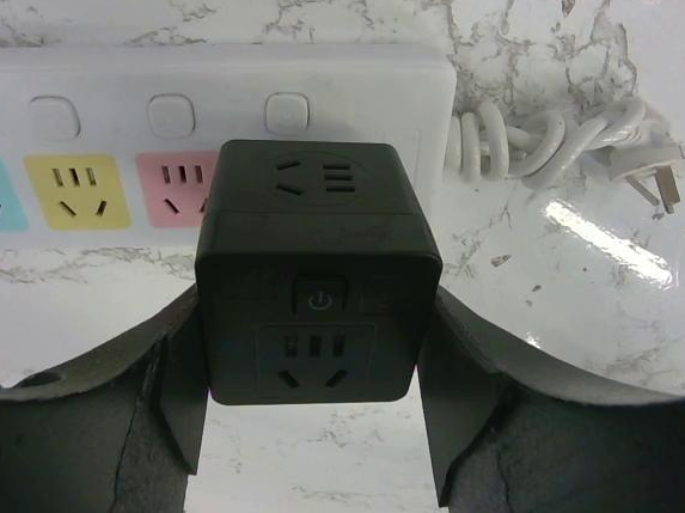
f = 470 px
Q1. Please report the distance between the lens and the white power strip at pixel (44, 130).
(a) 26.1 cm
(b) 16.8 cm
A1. b

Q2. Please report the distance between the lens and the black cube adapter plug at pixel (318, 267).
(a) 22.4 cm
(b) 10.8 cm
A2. b

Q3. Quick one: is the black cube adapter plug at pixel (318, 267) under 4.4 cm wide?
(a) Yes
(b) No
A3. b

